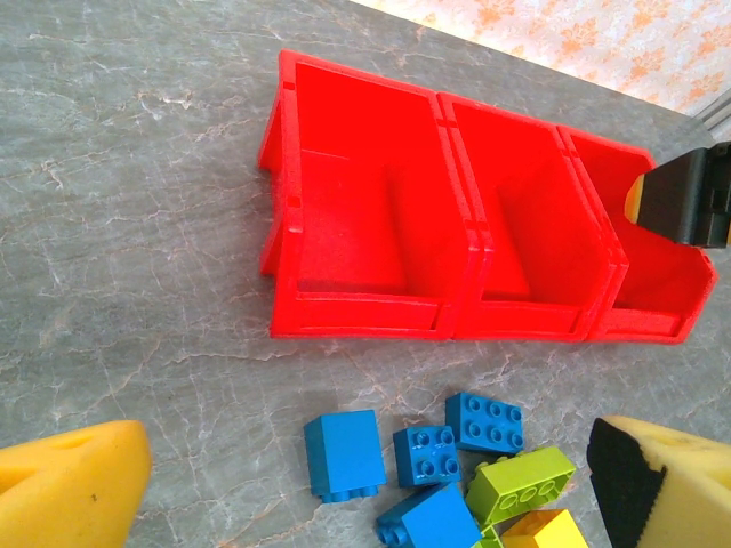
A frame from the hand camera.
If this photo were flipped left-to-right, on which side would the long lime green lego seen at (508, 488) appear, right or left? Left
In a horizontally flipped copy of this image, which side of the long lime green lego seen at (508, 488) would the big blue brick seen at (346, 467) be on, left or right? Right
